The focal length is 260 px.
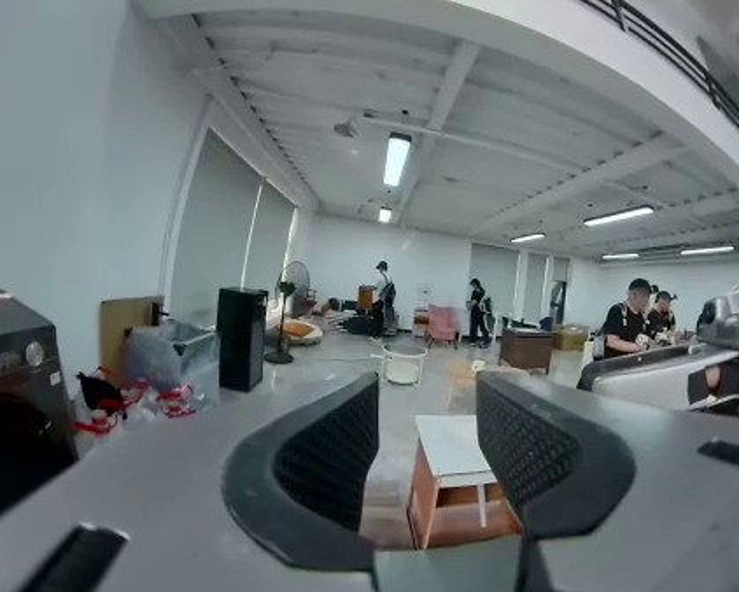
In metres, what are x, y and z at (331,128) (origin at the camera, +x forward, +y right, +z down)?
(2.581, -0.484, -1.807)

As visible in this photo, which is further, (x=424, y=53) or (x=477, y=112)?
(x=477, y=112)

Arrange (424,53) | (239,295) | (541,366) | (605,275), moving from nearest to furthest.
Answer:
(424,53)
(239,295)
(541,366)
(605,275)

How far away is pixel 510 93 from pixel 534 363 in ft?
13.582

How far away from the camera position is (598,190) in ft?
8.155

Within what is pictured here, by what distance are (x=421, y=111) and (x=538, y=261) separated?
4472mm

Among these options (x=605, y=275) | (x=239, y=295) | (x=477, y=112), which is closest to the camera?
(x=477, y=112)

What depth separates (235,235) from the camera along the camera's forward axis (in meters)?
3.446

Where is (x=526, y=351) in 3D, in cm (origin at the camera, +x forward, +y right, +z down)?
(393.4, 256.2, 101.2)

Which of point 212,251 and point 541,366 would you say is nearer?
point 212,251

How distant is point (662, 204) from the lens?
2068mm

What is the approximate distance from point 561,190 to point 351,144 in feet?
9.276

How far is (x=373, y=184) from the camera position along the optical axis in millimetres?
4242

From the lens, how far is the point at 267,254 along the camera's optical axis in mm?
4640

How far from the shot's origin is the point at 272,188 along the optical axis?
4.215 metres

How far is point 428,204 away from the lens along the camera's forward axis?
460.5 cm

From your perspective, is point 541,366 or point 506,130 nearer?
point 506,130

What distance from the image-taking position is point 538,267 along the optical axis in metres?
4.911

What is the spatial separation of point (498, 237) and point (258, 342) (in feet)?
15.538

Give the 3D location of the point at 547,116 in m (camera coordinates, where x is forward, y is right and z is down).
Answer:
(1.546, 1.438, -1.486)

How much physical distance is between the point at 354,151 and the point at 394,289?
319.6cm

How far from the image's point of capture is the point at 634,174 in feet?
6.026

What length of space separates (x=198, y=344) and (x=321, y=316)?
430.6 cm
